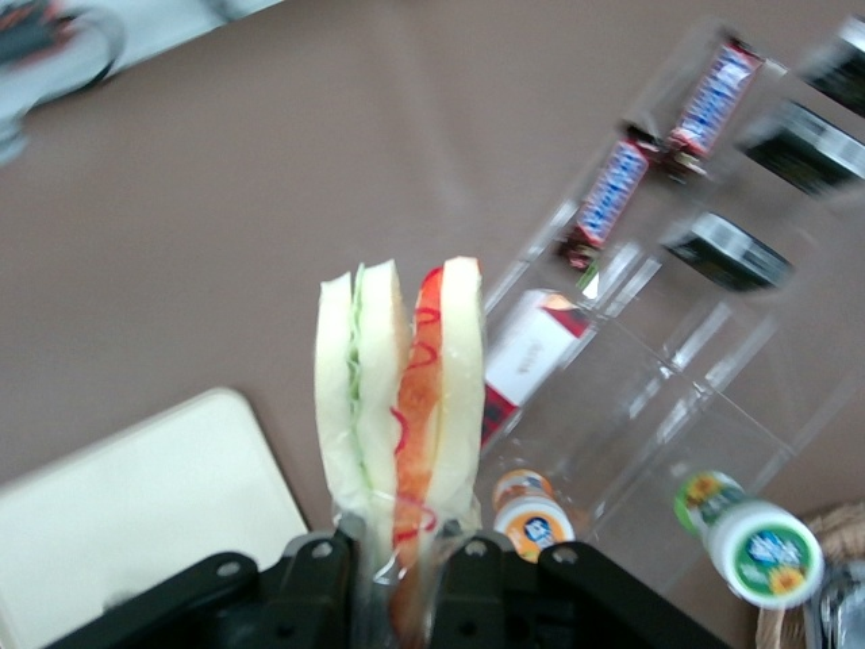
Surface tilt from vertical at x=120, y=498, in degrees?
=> 90 deg
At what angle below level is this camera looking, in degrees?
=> 84 deg
